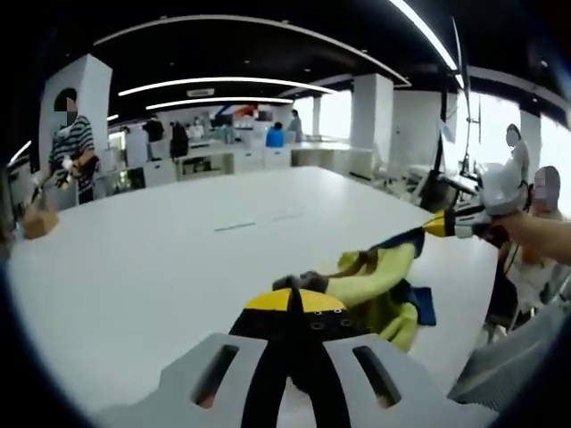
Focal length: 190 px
**Question:** Is it more than 9.3 m from the camera to the spot at <216, 94>?
**Answer:** nope

**Question:** What's the distance from my viewpoint to the white worktop at <161, 259>?
**Answer:** roughly 0.34 m

**Question:** Compare the depth of the spot at <225, 301> and the spot at <326, 87>; which is closer to the camera?
**Answer:** the spot at <225, 301>

**Question:** Say the depth of the spot at <362, 108>.
**Answer:** roughly 3.63 m

**Question:** Estimate the depth separation of the spot at <362, 103> relative to the spot at <153, 259>.
**Answer:** roughly 3.26 m

**Question:** I want to know how far the spot at <163, 147> is from the camera.
**Answer:** roughly 1.76 m

**Question:** The spot at <163, 147> from the white worktop at <161, 259>, distance?
**Answer:** roughly 2.07 m

